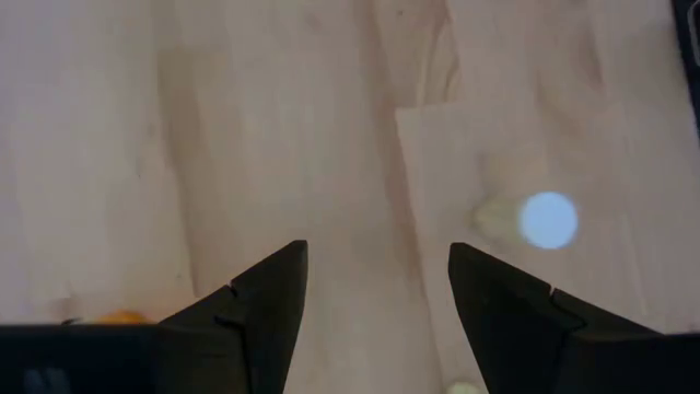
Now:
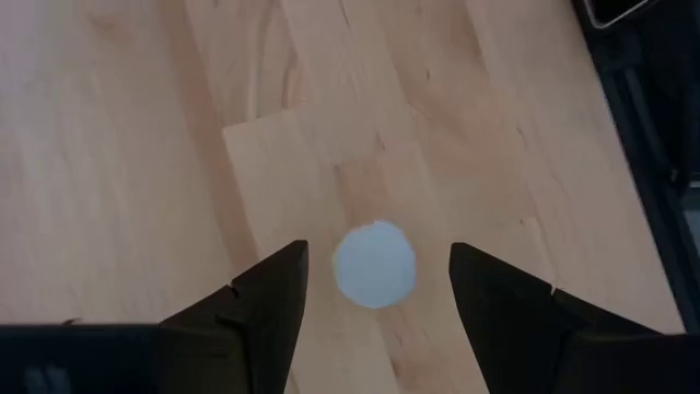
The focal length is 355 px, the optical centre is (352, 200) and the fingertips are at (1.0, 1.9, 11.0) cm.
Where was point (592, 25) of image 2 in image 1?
[695, 62]
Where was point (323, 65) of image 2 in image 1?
[478, 70]
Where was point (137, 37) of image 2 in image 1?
[335, 30]
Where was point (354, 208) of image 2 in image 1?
[492, 192]
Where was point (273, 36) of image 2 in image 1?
[443, 43]
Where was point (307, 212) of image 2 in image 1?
[456, 191]
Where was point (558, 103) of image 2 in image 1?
[659, 123]
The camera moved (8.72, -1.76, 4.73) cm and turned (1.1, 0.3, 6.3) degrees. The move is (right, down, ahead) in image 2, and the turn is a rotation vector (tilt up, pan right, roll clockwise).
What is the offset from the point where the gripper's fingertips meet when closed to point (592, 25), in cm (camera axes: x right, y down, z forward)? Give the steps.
Match in image 1: (695, 62)
Lens distortion: small
With the camera's turn undone = (695, 62) rotated by (-1.1, -0.3, -6.3) degrees = (672, 34)
Parallax in x = 672 - 592 = 80 px
Pixels from centre = 672 - 352 = 320 px
Depth = (focal length * move right - pixels from centre * move ahead) / parallax = (355 * 8.72 - 320 * 4.73) / 80 = (3095.6 - 1513.6) / 80 = 1582 / 80 = 19.8 cm
Right of the camera ~ 13.5 cm
Down from the camera ~ -9.9 cm
From the fingertips = (right, down, depth) - fingertips = (13.5, -9.9, 19.8) - (1.0, 1.9, 11.0) = (12.5, -11.8, 8.8) cm
Would the fingertips close on that exact spot? no
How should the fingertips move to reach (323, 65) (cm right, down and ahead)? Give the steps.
Match in image 1: (478, 70)
Lens distortion: small
With the camera's turn undone = (478, 70) rotated by (-1.1, -0.3, -6.3) degrees = (461, 65)
Parallax in x = 461 - 323 = 138 px
Pixels from centre = 461 - 352 = 109 px
Depth = (focal length * move right - pixels from centre * move ahead) / parallax = (355 * 8.72 - 109 * 4.73) / 138 = (3095.6 - 515.57) / 138 = 2580.03 / 138 = 18.7 cm
Right of the camera = (x - centre x) * depth / focal length = (323 - 352) * 18.7 / 355 = -1.5 cm
Down from the camera = (y - centre y) * depth / focal length = (65 - 200) * 18.7 / 355 = -7.1 cm
From the fingertips = (right, down, depth) - fingertips = (-1.5, -7.1, 18.7) - (1.0, 1.9, 11.0) = (-2.5, -9.0, 7.7) cm
Would the fingertips close on that exact spot? no
